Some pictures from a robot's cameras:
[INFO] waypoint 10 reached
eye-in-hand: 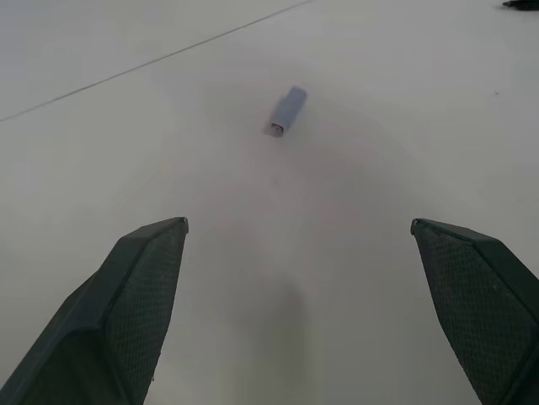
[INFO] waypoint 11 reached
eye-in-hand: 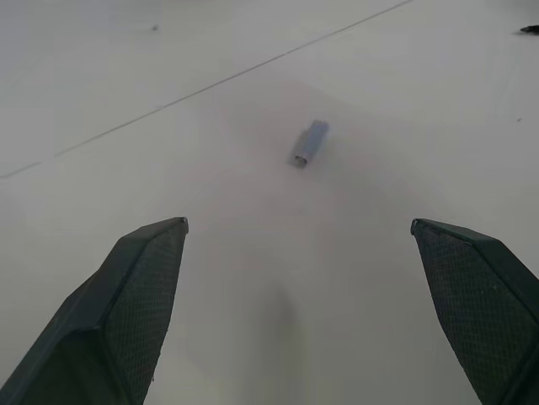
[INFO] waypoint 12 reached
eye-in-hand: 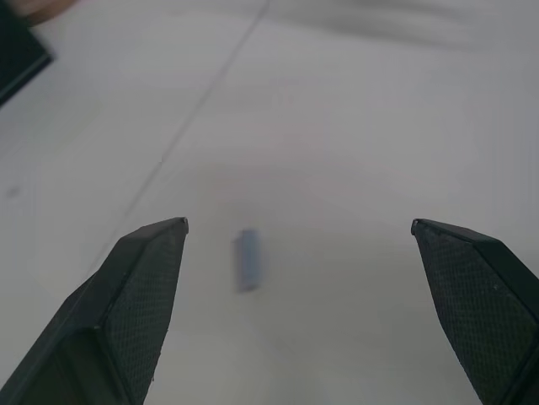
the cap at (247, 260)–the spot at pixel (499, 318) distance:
13.1 centimeters
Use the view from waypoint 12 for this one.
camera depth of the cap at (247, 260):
18.1 centimeters
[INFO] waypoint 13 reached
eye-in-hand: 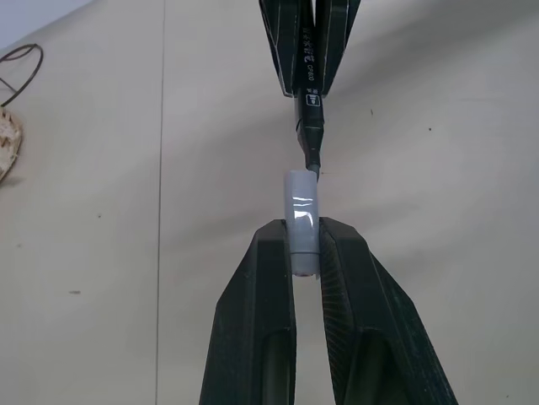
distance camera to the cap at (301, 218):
9.5 centimeters
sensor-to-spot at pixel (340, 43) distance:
11.4 centimeters
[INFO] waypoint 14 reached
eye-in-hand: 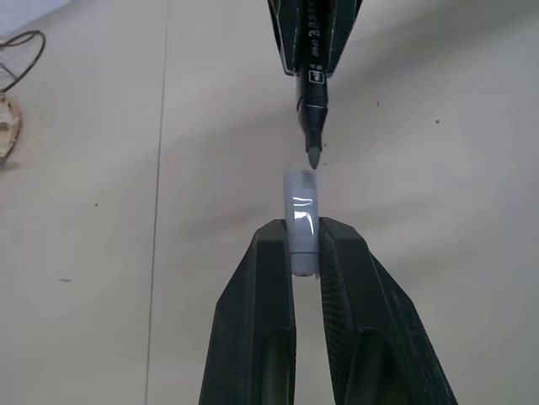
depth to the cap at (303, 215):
9.4 centimeters
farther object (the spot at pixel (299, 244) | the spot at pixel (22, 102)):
the spot at pixel (22, 102)
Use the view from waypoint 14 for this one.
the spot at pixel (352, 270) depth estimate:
7.0 centimeters
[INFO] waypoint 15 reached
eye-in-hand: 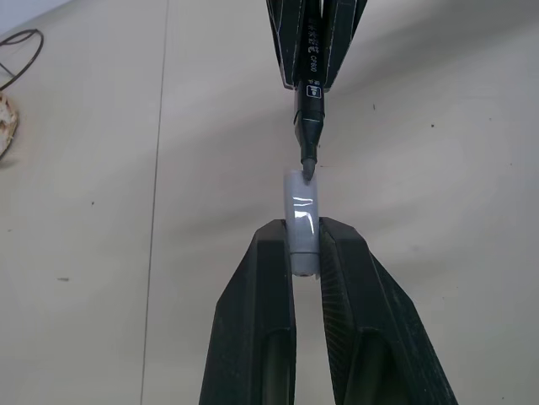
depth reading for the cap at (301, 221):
9.4 centimeters
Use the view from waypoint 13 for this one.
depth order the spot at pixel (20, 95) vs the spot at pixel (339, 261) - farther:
the spot at pixel (20, 95)
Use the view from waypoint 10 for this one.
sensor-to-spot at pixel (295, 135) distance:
19.5 centimeters
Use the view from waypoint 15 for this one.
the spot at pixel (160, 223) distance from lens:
25.4 centimeters
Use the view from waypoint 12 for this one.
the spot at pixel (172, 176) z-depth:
21.9 centimeters
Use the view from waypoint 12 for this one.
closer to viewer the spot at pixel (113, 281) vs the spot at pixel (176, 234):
the spot at pixel (113, 281)
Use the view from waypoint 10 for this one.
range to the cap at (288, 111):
19.5 centimeters
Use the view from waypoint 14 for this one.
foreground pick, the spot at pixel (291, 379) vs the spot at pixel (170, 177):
the spot at pixel (291, 379)
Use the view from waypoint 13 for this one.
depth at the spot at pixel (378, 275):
7.0 centimeters
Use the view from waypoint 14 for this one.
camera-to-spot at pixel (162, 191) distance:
26.6 centimeters
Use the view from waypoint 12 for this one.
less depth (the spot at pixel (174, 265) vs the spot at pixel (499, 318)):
the spot at pixel (499, 318)
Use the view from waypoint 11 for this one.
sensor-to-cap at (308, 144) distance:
19.9 centimeters
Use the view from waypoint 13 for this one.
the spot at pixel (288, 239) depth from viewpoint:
9.3 centimeters
